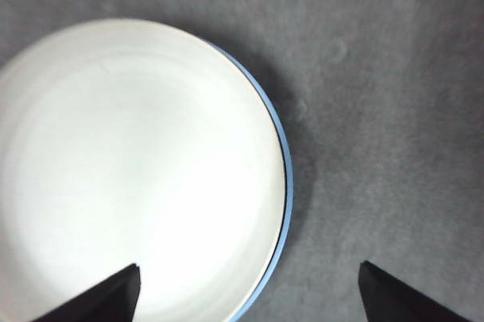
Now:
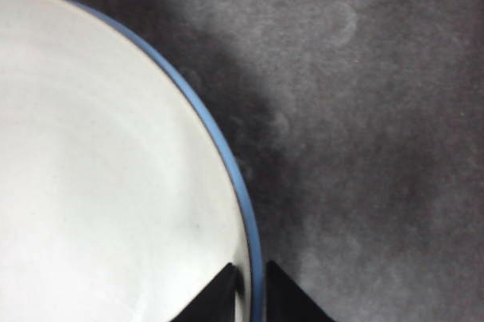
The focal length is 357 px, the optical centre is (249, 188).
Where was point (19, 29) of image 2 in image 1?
[149, 49]
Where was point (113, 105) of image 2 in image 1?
[202, 94]
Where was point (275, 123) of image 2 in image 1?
[298, 106]
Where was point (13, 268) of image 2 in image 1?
[126, 198]
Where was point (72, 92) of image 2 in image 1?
[176, 86]
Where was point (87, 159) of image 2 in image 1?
[181, 128]
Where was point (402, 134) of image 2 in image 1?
[373, 111]
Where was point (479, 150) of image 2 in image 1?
[417, 119]
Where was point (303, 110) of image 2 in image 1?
[316, 98]
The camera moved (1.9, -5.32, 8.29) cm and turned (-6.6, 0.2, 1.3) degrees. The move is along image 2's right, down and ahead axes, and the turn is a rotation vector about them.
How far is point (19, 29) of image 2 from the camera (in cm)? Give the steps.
Match in image 1: (149, 49)
Lens distortion: small
Corrected for the turn = (149, 49) rotated by (6.6, -0.2, -1.3) degrees = (138, 2)
Shift in x = 138 - 19 = 119 px
Pixels from centre = 138 - 249 = -111 px
Depth = (focal length × move right - pixels from centre × move ahead) / shift = (357 × 1.9 - (-111) × 8.29) / 119 = (678.3 - (-920.19)) / 119 = 1598.49 / 119 = 13.4 cm
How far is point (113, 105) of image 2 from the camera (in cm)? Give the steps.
Match in image 1: (202, 94)
Lens distortion: small
Corrected for the turn = (202, 94) rotated by (6.6, -0.2, -1.3) degrees = (196, 50)
Shift in x = 196 - 113 = 83 px
Pixels from centre = 196 - 249 = -53 px
Depth = (focal length × move right - pixels from centre × move ahead) / shift = (357 × 1.9 - (-53) × 8.29) / 83 = (678.3 - (-439.37)) / 83 = 1117.67 / 83 = 13.5 cm
